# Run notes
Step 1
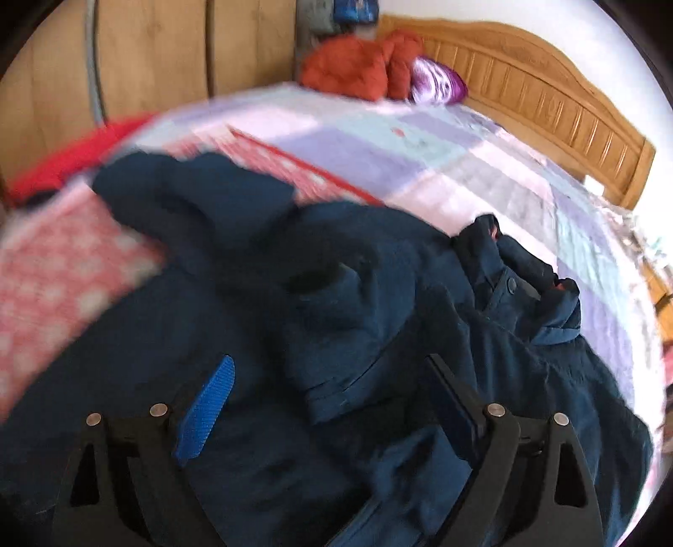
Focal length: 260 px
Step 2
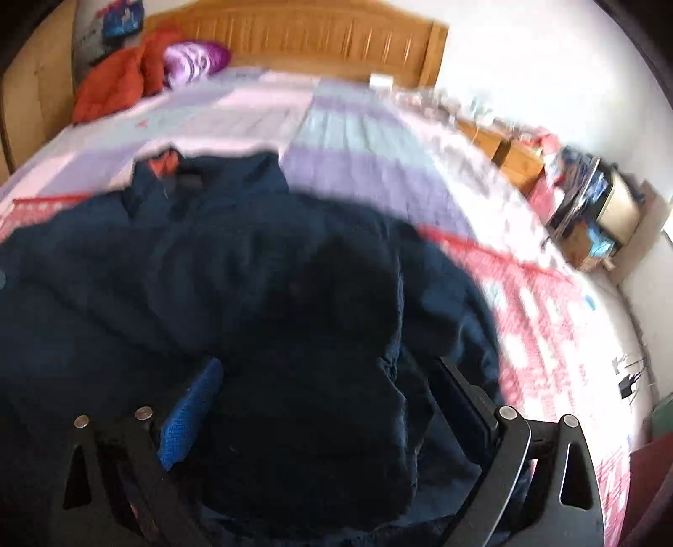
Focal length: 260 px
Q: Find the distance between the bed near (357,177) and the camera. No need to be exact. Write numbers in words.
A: Three hundred ninety-nine millimetres
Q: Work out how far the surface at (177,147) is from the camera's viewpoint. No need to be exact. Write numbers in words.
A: Four hundred three millimetres
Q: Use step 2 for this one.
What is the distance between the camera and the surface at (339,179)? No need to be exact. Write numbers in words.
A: Three hundred eighty millimetres
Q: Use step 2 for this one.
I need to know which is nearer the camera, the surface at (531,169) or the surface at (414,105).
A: The surface at (414,105)
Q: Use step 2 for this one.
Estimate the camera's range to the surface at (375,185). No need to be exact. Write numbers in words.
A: Three hundred ninety-one millimetres
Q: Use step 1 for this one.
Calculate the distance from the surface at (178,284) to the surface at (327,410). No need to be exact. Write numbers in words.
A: One hundred forty-nine millimetres
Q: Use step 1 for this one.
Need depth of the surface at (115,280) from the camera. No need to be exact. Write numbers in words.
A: One hundred ninety-seven millimetres
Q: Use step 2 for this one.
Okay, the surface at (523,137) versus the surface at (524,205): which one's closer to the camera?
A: The surface at (524,205)
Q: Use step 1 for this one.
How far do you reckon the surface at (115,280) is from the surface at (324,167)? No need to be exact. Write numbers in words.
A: Three hundred sixty-eight millimetres
